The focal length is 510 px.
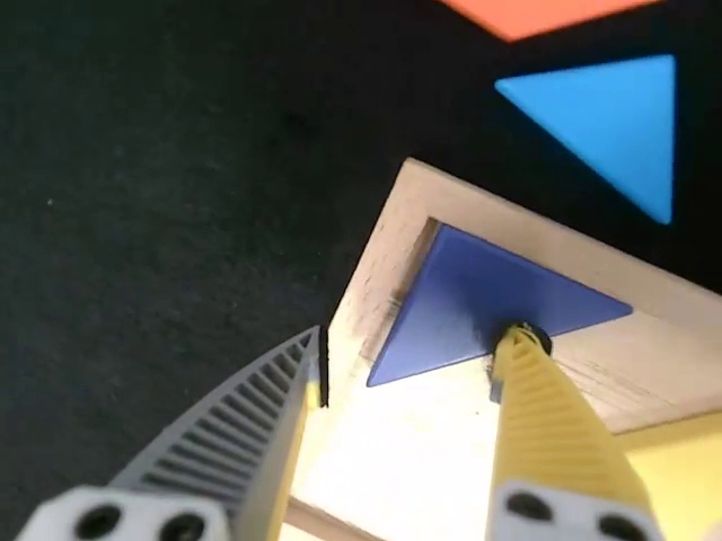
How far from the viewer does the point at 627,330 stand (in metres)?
0.12

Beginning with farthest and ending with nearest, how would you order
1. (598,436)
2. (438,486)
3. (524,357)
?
(438,486)
(524,357)
(598,436)

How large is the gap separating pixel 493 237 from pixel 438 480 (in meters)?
0.07

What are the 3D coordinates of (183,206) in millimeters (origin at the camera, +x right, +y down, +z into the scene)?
(-38, -13, 117)

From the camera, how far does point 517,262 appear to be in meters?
0.11

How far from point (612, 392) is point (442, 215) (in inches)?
2.40

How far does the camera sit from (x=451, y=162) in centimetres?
10.5

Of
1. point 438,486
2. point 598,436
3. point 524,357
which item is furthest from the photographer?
point 438,486

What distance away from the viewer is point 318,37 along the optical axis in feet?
0.33

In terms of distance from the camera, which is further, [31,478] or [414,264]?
[31,478]

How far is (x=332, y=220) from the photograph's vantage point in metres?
0.11

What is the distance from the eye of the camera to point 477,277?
11.3 centimetres

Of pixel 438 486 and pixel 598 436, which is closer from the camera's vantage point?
pixel 598 436

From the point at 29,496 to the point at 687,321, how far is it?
187 millimetres

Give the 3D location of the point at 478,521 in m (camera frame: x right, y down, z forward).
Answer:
(0.036, 0.072, 0.144)

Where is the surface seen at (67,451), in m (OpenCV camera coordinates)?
(-0.081, 0.054, 0.148)

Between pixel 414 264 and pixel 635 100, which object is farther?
pixel 414 264

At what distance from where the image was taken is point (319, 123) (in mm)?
106

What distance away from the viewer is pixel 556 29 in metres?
0.09

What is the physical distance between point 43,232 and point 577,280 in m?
0.12

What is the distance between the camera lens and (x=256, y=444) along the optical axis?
0.09 metres

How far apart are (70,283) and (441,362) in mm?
94

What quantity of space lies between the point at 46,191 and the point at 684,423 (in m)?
0.16
